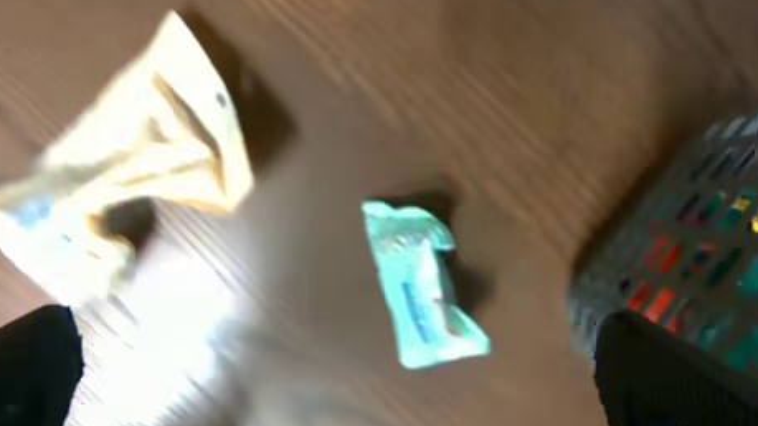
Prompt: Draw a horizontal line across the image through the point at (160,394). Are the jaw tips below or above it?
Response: In the image, the jaw tips are above the point at (160,394).

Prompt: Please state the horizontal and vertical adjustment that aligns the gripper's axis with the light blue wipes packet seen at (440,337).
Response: Translate 2.9 inches right and 8.5 inches down.

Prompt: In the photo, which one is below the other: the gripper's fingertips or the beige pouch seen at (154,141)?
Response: In the photo, the gripper's fingertips are below the beige pouch seen at (154,141).

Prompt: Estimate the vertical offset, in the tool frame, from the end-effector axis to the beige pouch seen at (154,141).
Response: You'd move 3.6 inches down.

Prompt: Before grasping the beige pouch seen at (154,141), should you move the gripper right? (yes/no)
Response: no

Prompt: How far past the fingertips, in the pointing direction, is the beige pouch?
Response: Looks like 10.8 inches.

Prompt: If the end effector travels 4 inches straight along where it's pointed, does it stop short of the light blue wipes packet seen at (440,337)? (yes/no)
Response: yes

